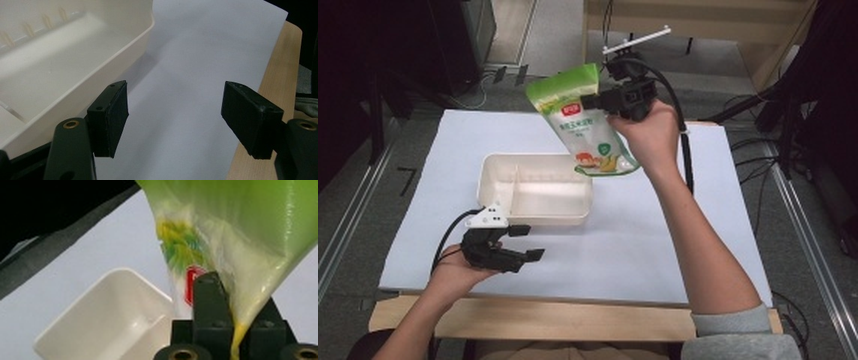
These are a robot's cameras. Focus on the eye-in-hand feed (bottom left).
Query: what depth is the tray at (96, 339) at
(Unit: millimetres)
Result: 400 millimetres
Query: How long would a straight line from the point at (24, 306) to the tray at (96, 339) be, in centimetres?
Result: 16.3 centimetres
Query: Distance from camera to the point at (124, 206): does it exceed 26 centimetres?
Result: Yes
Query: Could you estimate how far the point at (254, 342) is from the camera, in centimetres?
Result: 7.7 centimetres
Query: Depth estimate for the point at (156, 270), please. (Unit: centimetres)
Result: 48.0 centimetres
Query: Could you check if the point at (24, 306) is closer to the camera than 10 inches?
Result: No
